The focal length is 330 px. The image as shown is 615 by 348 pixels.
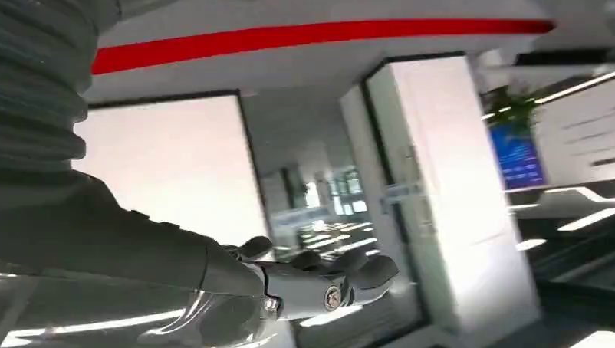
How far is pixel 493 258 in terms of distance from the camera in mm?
3041

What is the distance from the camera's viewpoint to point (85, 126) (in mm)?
2461

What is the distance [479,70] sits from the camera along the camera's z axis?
3502mm

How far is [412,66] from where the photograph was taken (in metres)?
3.076

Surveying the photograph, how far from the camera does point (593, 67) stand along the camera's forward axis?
678 mm

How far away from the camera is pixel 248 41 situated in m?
0.678

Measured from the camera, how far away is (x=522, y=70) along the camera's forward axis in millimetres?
801

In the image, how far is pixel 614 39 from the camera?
2.611 ft
